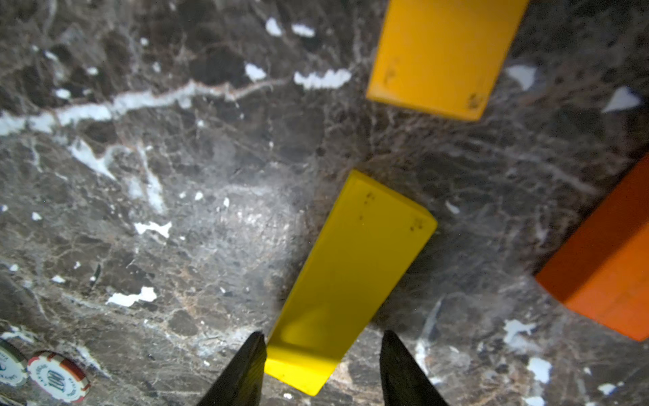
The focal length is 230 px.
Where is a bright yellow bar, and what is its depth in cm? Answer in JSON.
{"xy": [445, 40], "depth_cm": 5.3}
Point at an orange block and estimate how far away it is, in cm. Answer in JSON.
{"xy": [586, 272], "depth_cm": 6.9}
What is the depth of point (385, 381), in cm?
8.4
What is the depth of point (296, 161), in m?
0.082
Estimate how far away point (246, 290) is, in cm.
10.5
